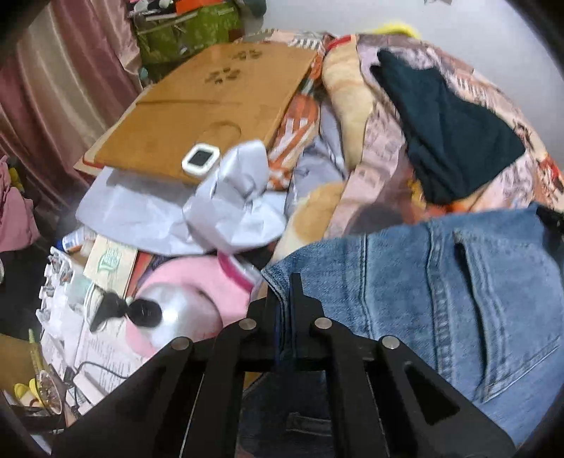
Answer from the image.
> What distance separates pixel <142, 168> from the camera? Tell me briefly.
Roughly 258 millimeters.
> How far is pixel <350, 119> from where the picture was taken? Tell me briefly.
271 millimeters, roughly.
> Checking: how far is pixel <259, 220> from my camera right now? Tell me briefly.
248 millimeters.
> Please compare pixel <280, 158> and pixel <175, 316> and say which is nearer to the camera. Tell me briefly.
Pixel <175, 316>, by the look of it.
> 100 millimeters: is pixel <199, 254> farther than that from the camera? (Y/N)
Y
